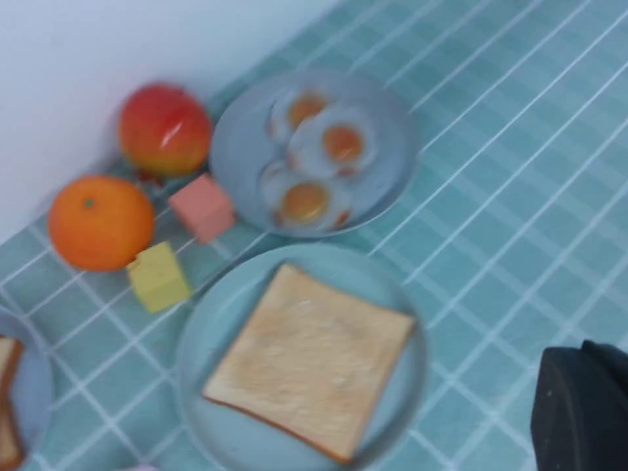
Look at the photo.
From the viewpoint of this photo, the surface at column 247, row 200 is 52.9 centimeters away.
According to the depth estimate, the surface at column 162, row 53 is 51.8 centimeters from the camera.
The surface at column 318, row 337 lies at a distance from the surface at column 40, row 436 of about 20.6 centimeters.
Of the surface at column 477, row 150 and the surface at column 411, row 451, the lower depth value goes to the surface at column 411, row 451.
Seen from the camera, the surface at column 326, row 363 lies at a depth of 43.1 centimeters.
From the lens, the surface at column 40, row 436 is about 42.8 centimeters away.
